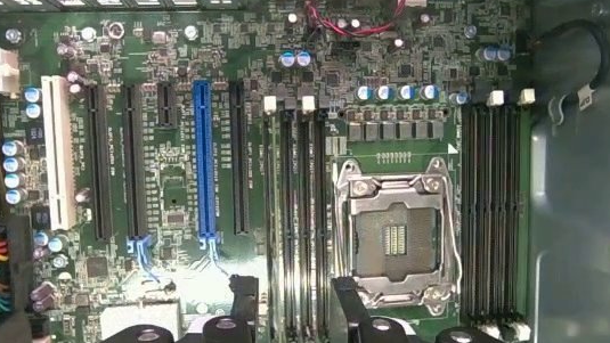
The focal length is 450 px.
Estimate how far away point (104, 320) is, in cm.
26.7
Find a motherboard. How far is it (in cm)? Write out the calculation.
Pixel: (194, 148)
Edge pixels: (31, 218), (461, 185)
Span in pixels = √((461 − 31)² + (218 − 185)²) = 431 px
Actual span ≈ 26.2 cm
Distance = focal length × actual span / span in pixels = 450 × 26.2 / 431 = 27.4 cm
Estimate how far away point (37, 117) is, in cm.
25.6
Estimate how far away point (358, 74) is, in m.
0.274
